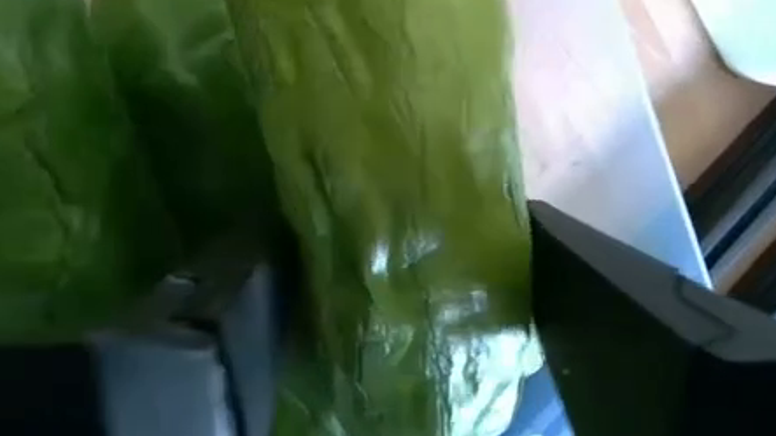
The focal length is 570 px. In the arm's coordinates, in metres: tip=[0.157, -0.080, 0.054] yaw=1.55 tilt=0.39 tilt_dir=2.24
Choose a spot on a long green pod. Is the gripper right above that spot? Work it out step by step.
Long green pod: pixel (379, 153)
Spot straight below the gripper: (414, 232)
Error right in the picture ~ -0.014 m
Error up in the picture ~ 0.019 m
Picture right, in the arm's axes = (cos(yaw), sin(yaw)) = (cos(1.55), sin(1.55)) = (0.021, 1.000)
Picture up, in the arm's axes = (-sin(yaw), cos(yaw)) = (-1.000, 0.021)
Move = error right * picture right + error up * picture up = -0.014 * (0.021, 1.000) + 0.019 * (-1.000, 0.021) = (-0.019, -0.014) m
Goal = tip + move = (0.157, -0.080) + (-0.019, -0.014) = (0.138, -0.094) m
Length of the move = sqrt((-0.019)**2 + (-0.014)**2) = 0.024 m
Lined up (within 0.02 m)? 0.024 >= 0.02, so no
